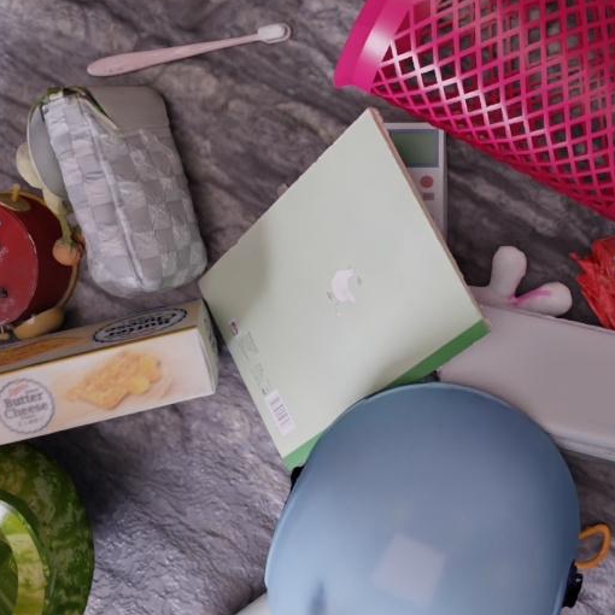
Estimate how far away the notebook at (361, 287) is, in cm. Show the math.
Edge pixels: (322, 152), (437, 369)
Real size parallel to the image plane ≈ 18.7 cm
Apparent size = √((437 − 322)² + (369 − 152)²) = 246 px
Focal length ≈ 1110 px
Depth = focal length × real size ÷ apparent size = 1110 × 18.7 ÷ 246 = 84.4 cm
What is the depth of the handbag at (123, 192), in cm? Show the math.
Edge pixels: (76, 86), (136, 296)
Real size parallel to the image plane ≈ 17.6 cm
Apparent size = √((136 − 76)² + (296 − 86)²) = 218 px
Depth = focal length × real size ÷ apparent size = 1110 × 17.6 ÷ 218 = 89.6 cm
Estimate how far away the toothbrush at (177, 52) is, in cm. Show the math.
Edge pixels: (86, 71), (291, 30)
Real size parallel to the image plane ≈ 17.0 cm
Apparent size = √((291 − 86)² + (71 − 30)²) = 209 px
Depth = focal length × real size ÷ apparent size = 1110 × 17.0 ÷ 209 = 90.3 cm
